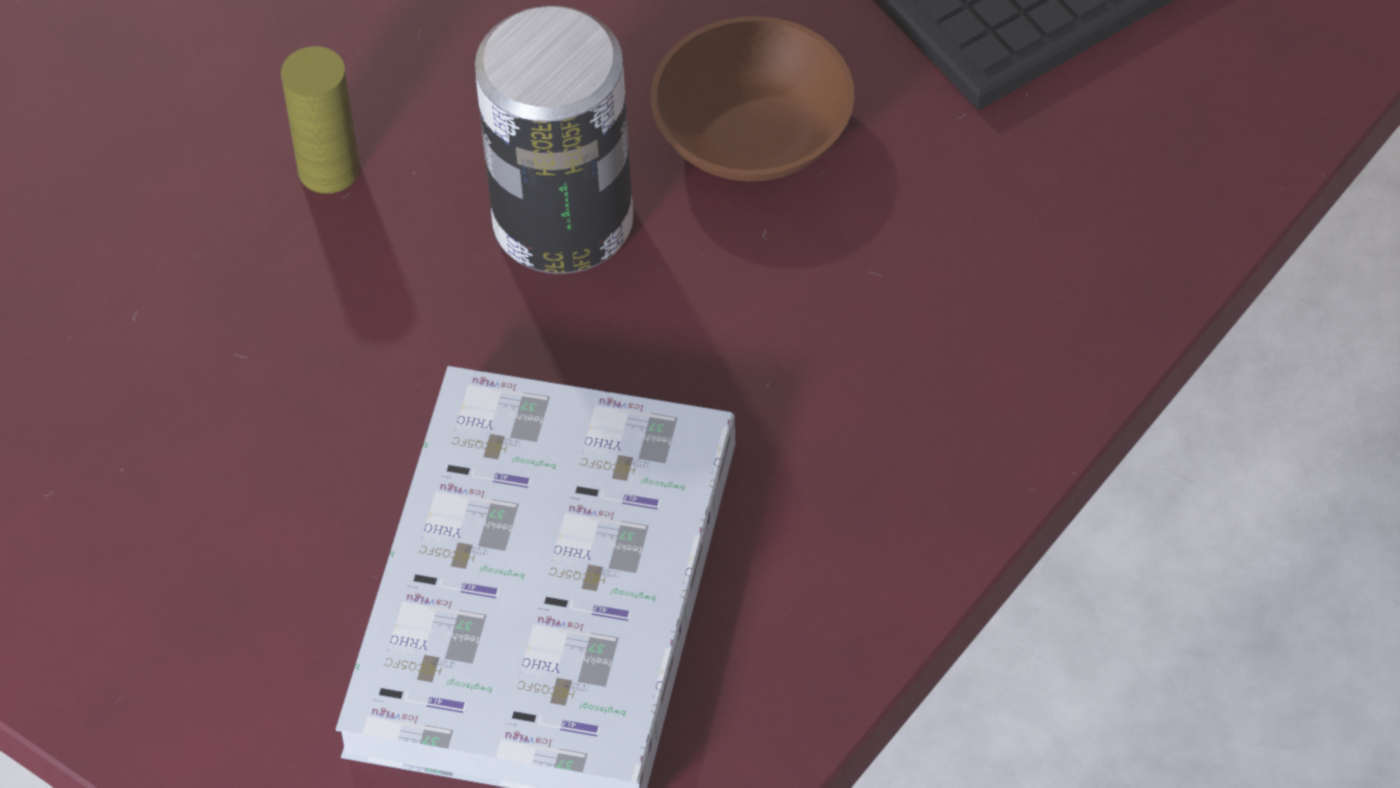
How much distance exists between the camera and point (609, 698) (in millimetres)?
1770

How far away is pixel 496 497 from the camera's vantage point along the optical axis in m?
1.83

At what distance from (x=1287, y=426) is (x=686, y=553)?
3.426ft

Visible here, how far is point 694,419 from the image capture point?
6.074 ft

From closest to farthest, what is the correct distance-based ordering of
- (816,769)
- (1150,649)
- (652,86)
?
(816,769) → (652,86) → (1150,649)

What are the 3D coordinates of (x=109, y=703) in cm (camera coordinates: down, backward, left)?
(13.5, -180.4, 25.7)

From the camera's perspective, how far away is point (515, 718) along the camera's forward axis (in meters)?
1.76

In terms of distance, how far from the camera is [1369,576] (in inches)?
106.49

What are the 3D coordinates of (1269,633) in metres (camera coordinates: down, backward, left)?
(0.155, -2.682, -0.369)

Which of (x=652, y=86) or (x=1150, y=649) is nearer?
(x=652, y=86)

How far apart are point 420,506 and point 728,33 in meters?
0.30

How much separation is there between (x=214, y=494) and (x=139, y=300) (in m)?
0.12

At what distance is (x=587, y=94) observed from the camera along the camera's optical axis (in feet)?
6.02

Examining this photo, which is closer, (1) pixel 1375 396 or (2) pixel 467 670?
(2) pixel 467 670

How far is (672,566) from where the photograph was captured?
1807 millimetres

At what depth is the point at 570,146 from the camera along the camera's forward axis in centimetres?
185.0

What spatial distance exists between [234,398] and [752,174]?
0.856 ft
